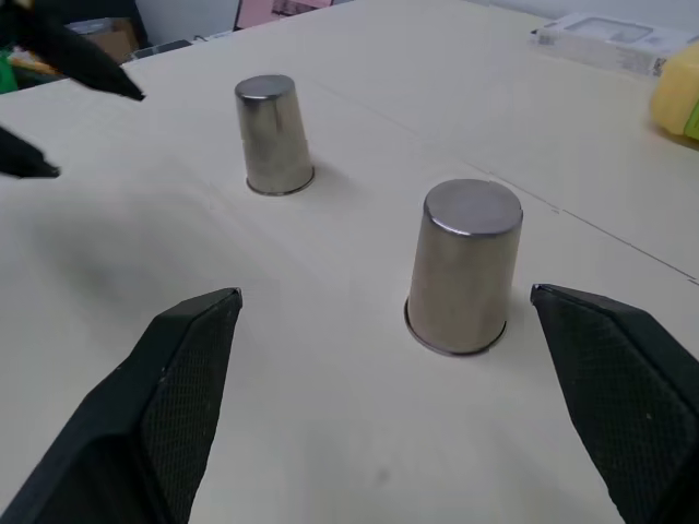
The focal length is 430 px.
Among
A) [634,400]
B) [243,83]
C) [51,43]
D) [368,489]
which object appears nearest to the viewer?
[634,400]

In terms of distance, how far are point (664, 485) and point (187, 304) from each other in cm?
8.5

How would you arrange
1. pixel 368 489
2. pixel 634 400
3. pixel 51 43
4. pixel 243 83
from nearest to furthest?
1. pixel 634 400
2. pixel 368 489
3. pixel 51 43
4. pixel 243 83

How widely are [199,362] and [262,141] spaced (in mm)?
264

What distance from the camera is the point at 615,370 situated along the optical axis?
0.072 metres

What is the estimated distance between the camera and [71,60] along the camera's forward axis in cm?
23.6

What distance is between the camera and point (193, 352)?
0.073m

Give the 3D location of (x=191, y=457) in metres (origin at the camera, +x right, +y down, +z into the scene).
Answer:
(-0.025, 0.032, 0.070)

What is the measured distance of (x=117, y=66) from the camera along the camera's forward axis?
241 millimetres

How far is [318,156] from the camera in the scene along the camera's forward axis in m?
0.388

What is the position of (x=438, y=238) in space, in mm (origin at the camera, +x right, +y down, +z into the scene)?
(43, -11, 196)

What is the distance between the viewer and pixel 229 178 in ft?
1.208

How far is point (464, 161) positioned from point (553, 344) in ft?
1.004

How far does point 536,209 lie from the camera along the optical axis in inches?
12.54

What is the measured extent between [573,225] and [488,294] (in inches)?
5.40

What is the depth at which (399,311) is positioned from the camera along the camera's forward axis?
0.257 m

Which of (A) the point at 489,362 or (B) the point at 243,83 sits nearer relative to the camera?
(A) the point at 489,362

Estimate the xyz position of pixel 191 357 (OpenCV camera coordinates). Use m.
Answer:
(-0.026, 0.016, 0.072)

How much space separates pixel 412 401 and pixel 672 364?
0.519ft

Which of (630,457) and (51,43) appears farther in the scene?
(51,43)

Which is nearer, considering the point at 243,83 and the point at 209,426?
the point at 209,426

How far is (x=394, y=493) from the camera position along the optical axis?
17.9cm
